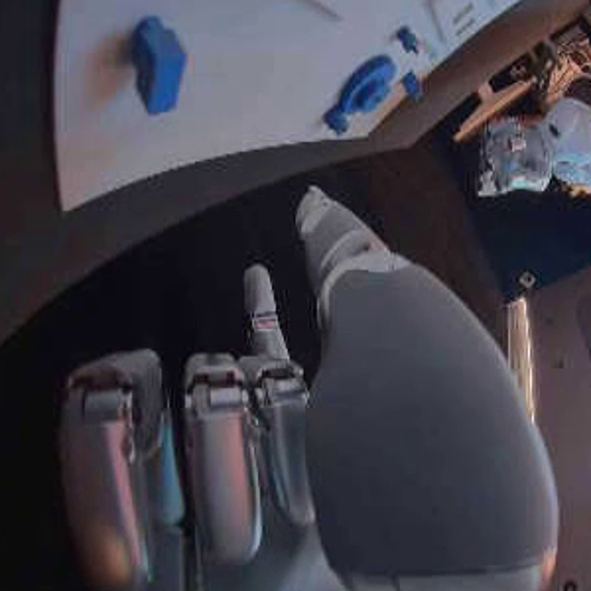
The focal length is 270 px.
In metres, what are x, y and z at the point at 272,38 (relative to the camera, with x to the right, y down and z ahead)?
(-0.015, -0.112, 0.122)

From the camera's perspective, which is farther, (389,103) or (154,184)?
(389,103)

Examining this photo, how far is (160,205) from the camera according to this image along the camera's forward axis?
0.612ft

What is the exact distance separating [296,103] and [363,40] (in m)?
0.065

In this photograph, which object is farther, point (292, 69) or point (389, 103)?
point (389, 103)

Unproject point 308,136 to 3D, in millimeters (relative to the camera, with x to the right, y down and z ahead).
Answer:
(11, -132, 261)

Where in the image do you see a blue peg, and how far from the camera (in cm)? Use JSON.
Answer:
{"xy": [156, 64], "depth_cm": 7.1}

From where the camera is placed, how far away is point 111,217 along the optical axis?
0.153 meters

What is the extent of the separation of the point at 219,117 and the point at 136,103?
6.1 cm

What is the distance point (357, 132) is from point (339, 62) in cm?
17.8

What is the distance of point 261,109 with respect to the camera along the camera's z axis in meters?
0.175

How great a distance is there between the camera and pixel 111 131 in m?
0.102

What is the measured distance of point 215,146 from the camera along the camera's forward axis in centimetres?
17.7

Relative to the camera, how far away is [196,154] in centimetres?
16.8

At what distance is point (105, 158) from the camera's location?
112mm

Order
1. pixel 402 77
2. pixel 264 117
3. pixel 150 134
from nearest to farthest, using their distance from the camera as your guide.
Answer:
pixel 150 134 < pixel 264 117 < pixel 402 77

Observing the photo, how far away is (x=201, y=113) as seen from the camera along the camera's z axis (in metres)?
0.140

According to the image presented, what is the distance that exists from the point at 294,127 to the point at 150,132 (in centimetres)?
13.8
